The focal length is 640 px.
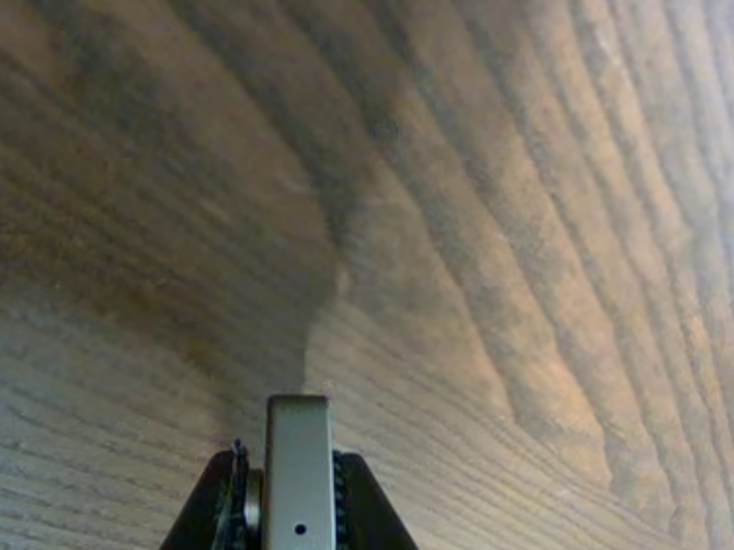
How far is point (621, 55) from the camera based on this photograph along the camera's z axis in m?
0.13

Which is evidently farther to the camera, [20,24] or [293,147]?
[293,147]

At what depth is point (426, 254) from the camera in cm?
12.6

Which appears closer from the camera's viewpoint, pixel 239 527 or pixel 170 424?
pixel 239 527

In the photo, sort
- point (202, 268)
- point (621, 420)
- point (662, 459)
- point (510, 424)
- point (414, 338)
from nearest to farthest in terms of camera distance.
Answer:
point (202, 268), point (414, 338), point (510, 424), point (621, 420), point (662, 459)

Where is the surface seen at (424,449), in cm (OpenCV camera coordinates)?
(1.3, 4.2, 15.6)

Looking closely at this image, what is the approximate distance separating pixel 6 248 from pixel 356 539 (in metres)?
0.06

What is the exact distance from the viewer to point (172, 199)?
9.0 cm

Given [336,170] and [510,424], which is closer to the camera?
[336,170]

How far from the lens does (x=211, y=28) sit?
82mm

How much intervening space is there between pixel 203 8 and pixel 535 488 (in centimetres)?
17.3

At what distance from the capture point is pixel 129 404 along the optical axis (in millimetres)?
101

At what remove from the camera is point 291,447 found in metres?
0.09

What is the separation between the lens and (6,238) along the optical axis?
7.8 cm

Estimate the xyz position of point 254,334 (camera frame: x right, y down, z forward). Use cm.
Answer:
(-2.0, 1.0, 11.0)

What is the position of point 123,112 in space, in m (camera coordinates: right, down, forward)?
(-0.032, -0.021, 0.080)

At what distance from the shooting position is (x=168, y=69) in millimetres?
81

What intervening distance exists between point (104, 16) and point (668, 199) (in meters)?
0.15

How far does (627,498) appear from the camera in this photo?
25.0cm

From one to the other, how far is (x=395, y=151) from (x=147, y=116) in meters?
0.04

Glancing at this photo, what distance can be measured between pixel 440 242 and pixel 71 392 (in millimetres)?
72

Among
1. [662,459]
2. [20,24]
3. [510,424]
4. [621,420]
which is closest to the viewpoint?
[20,24]

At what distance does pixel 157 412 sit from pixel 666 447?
0.692 feet
